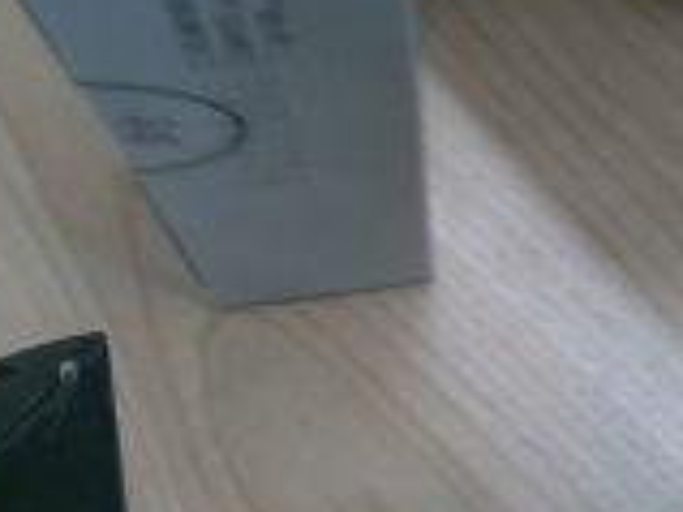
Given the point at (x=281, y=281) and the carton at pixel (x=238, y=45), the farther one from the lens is the point at (x=281, y=281).
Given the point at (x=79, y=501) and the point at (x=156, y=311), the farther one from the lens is the point at (x=156, y=311).
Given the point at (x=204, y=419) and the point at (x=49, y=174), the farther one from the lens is the point at (x=49, y=174).
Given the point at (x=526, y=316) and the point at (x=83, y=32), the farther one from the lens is the point at (x=526, y=316).
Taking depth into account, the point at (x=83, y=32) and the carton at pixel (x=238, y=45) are 1.5 cm apart.
